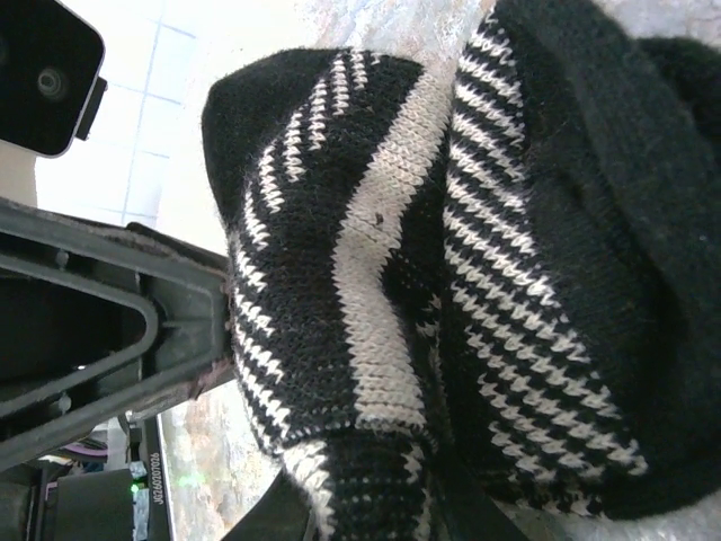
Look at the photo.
Q1. point [59, 251] or point [67, 107] nearer to camera
A: point [59, 251]
B: point [67, 107]
A1. A

Q2. Tell me the distance from the camera to point [335, 139].
A: 26.6 centimetres
B: 47.6 centimetres
C: 14.8 centimetres
D: 8.3 centimetres
A2. D

Q3. Point [655, 277] — depth?
A: 3.6 centimetres
B: 6.3 centimetres
A3. B

Q4. How far is point [532, 396] from where the picture was taken?
A: 4.4 centimetres
B: 7.1 centimetres
A4. B

Q5. Checking: how far is point [72, 249] from my camera right now?
A: 2.9 centimetres
B: 7.9 centimetres
C: 13.0 centimetres
D: 4.8 centimetres
A5. B

Q6. Tell me the distance from the viewpoint to point [569, 413].
A: 6.7 centimetres
B: 3.6 centimetres
A6. A

